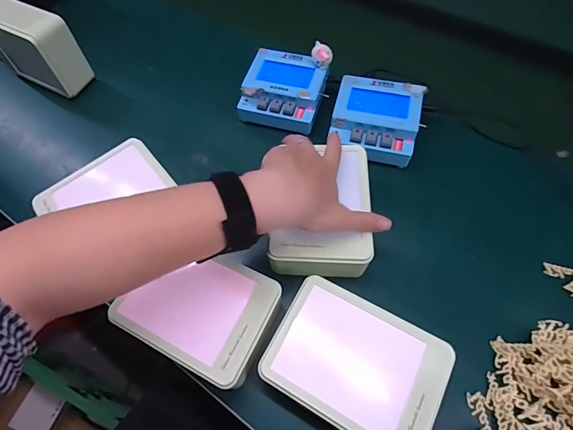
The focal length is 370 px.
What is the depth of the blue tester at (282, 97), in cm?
49.0
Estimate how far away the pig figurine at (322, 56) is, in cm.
46.9
